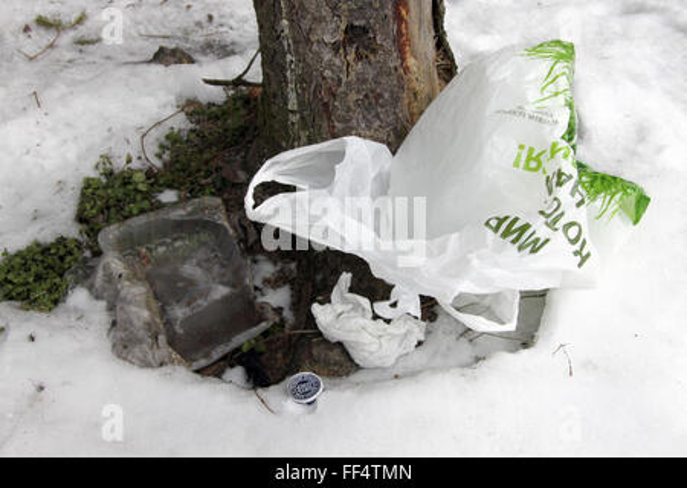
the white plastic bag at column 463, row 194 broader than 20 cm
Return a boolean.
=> true
